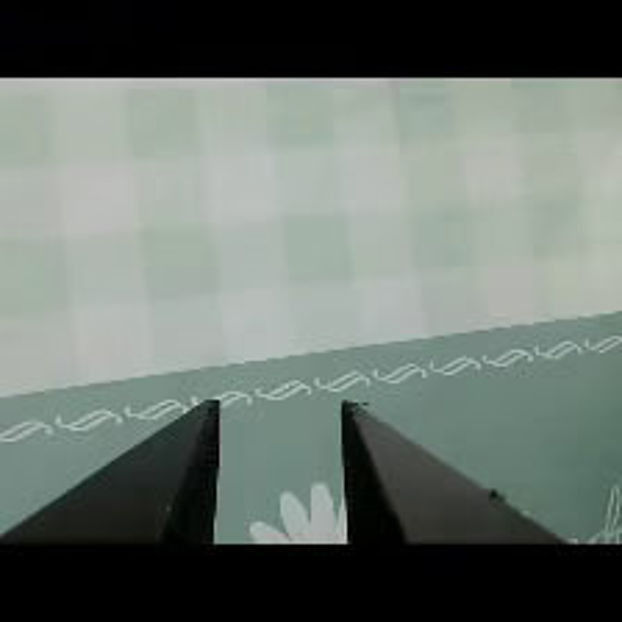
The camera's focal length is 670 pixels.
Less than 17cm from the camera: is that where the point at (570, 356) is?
Nope
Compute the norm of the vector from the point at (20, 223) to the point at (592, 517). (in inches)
~14.5in
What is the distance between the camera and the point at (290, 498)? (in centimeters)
~36.3cm
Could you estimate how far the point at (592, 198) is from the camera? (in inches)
~16.6in
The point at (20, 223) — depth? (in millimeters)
~346mm
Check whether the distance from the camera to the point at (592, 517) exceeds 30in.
Nope
